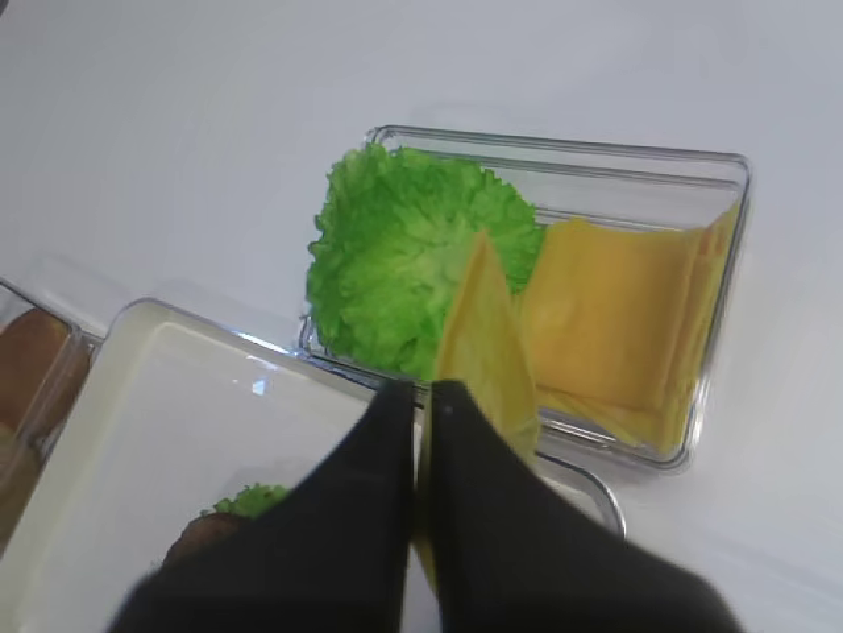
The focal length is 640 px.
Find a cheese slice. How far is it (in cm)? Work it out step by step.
Position in the image: (603, 297)
Opposite edges: (583, 395), (619, 229)
Size in pixels = √((619 − 583)² + (395 − 229)²) = 170 px
Real size ≈ 8.6 cm
Depth = focal length × real size ÷ size in pixels = 640 × 8.6 ÷ 170 = 32.4 cm
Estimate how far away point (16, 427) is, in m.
0.466
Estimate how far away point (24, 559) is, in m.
0.437
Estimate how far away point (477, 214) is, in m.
0.352
